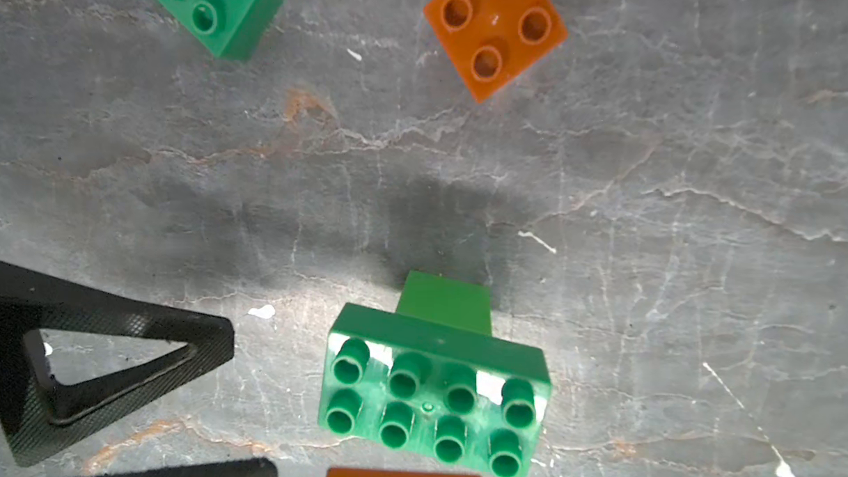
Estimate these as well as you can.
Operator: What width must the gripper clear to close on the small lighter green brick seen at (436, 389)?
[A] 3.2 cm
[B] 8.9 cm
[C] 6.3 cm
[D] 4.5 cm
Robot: C
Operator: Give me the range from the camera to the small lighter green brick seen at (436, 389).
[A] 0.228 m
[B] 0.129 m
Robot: B
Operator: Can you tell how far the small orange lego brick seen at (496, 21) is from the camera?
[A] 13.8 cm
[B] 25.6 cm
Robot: A
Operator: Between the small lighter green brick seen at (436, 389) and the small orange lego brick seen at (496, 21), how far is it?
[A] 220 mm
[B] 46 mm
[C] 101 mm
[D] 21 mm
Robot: C
